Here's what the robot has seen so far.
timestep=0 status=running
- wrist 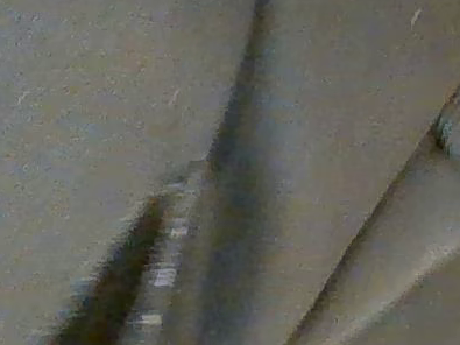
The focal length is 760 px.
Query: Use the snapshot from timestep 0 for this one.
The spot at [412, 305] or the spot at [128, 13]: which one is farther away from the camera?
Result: The spot at [412, 305] lies farther out.
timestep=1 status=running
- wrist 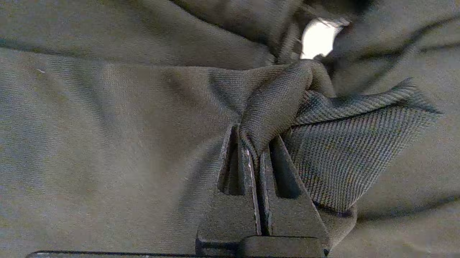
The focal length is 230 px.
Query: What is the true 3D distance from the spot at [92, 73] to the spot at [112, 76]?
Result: Just about 1.1 cm.
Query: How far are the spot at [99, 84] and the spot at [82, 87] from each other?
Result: About 1.0 cm.
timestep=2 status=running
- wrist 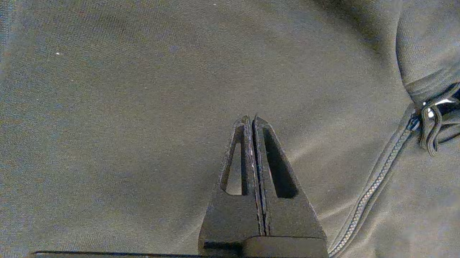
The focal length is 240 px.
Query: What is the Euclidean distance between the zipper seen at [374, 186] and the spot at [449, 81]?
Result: I'd say 10.5 cm.
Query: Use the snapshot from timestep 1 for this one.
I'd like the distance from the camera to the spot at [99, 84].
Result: Approximately 12.8 cm.
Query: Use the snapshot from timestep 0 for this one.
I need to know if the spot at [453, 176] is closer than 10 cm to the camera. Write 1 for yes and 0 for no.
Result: 0
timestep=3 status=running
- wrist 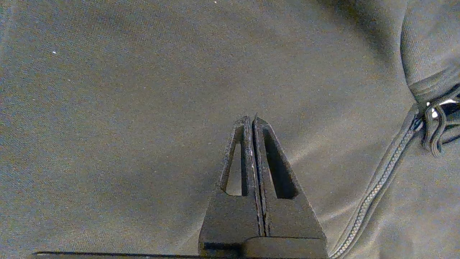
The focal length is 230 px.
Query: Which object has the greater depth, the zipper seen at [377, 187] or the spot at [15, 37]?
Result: The zipper seen at [377, 187], I'd say.
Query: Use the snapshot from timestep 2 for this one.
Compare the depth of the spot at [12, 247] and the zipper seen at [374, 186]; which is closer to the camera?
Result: Going with the spot at [12, 247].
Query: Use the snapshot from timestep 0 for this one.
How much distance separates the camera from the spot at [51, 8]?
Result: About 16.5 cm from the camera.
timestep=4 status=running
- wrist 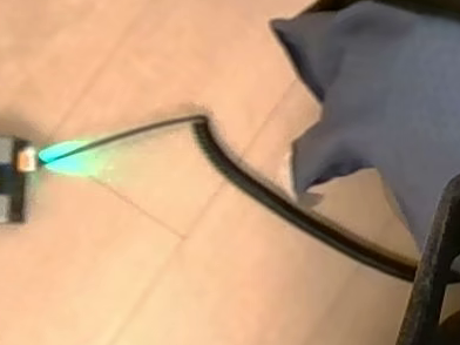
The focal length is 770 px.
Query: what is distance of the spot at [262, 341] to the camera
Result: Looks like 98.3 cm.
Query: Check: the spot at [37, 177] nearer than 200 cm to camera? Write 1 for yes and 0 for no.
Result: 1
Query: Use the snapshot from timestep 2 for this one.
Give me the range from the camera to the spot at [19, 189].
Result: Roughly 12.2 cm from the viewpoint.
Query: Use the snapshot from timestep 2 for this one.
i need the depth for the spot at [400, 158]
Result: It's about 22.0 cm away.
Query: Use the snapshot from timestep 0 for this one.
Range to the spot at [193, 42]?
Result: It's roughly 16.9 cm from the lens.
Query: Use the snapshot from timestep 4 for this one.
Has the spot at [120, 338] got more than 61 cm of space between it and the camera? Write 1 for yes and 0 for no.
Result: 1
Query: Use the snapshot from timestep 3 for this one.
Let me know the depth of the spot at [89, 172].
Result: Looks like 13.1 cm.
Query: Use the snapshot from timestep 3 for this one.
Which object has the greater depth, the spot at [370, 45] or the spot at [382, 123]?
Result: The spot at [382, 123] is the more distant one.
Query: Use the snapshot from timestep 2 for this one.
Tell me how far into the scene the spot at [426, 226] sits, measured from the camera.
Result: The depth is 24.7 cm.
